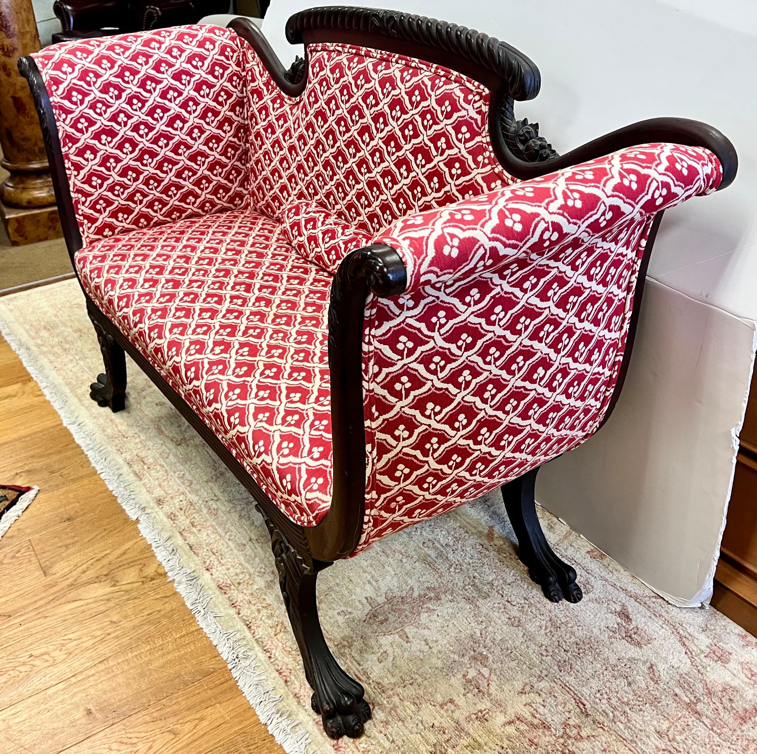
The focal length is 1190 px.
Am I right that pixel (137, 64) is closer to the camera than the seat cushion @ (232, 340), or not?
nope
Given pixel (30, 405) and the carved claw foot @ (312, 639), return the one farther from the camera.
pixel (30, 405)
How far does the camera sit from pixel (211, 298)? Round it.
239 cm
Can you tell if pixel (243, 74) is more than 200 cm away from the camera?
yep
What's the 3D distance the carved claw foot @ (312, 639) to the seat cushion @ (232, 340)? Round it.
58 cm
